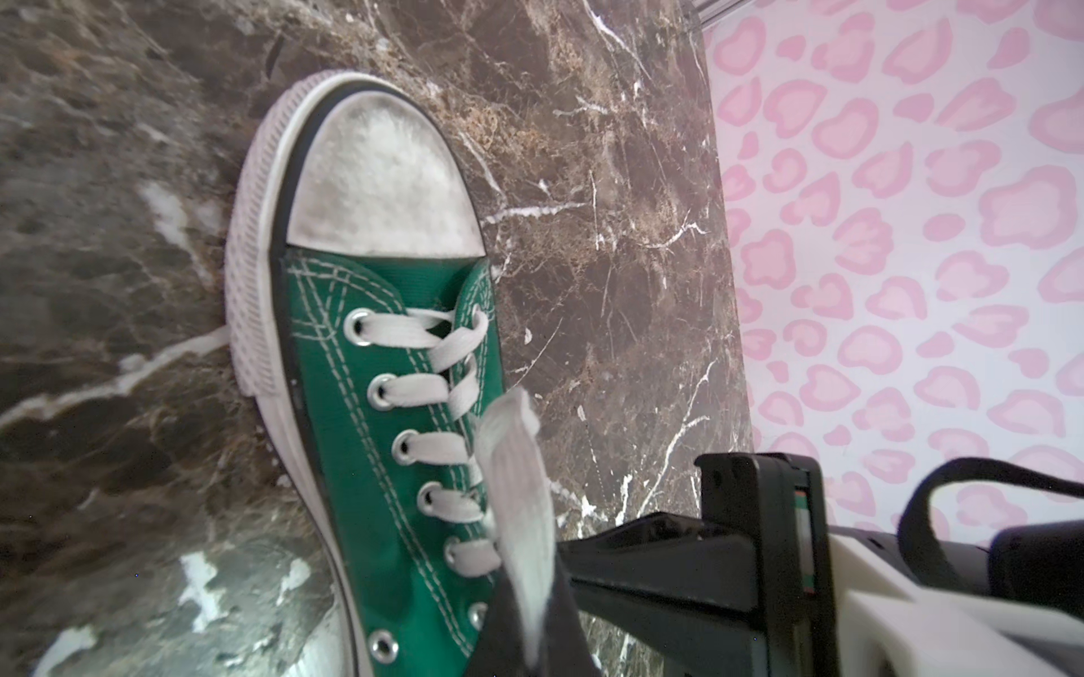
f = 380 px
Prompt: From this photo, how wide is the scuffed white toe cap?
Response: The real-world width of the scuffed white toe cap is close to 4.9 centimeters.

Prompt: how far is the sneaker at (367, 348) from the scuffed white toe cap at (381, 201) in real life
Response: The straight-line distance between the scuffed white toe cap at (381, 201) and the sneaker at (367, 348) is 4.0 centimeters.

